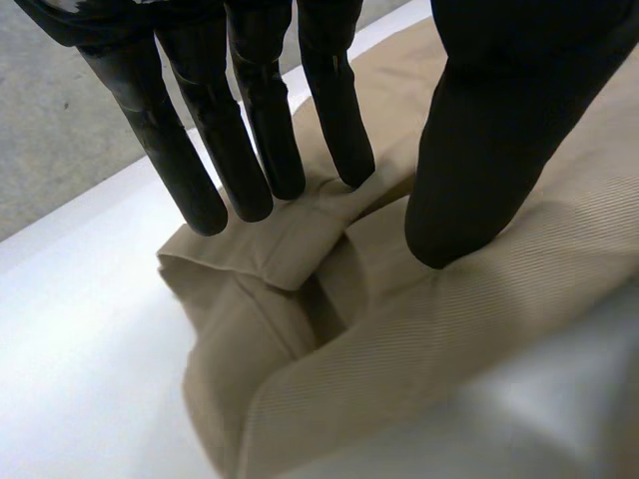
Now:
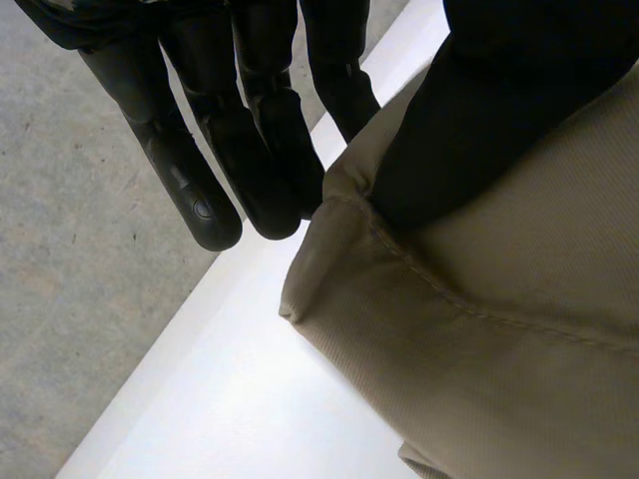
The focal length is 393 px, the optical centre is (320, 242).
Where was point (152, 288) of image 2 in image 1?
[67, 162]
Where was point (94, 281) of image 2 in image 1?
[6, 131]
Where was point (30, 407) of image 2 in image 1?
out of view
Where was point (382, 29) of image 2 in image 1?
[378, 11]
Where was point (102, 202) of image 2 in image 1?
[41, 53]
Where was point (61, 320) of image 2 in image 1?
out of view
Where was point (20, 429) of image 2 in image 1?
out of view
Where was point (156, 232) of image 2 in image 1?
[91, 108]
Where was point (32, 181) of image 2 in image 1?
out of view
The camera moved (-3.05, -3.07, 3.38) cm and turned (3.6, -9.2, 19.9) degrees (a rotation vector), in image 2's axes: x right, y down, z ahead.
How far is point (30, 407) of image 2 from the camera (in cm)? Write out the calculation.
Match in image 1: out of view, so can't triangulate
Estimated depth ~ 49.3 cm
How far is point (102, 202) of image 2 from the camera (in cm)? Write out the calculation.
Match in image 1: (41, 53)
Lens distortion: small
With the camera's turn undone = (41, 53) rotated by (-3.6, 9.2, -19.9) degrees = (94, 182)
Parallax in y = 182 - 202 = -20 px
Pixels from centre = 182 - 242 = -60 px
Depth = (focal length * move down - pixels from centre * move ahead) / parallax = (393 * (-3.07) - (-60) * 3.38) / (-20) = (-1206.51 - (-202.8)) / (-20) = -1003.71 / (-20) = 50.2 cm
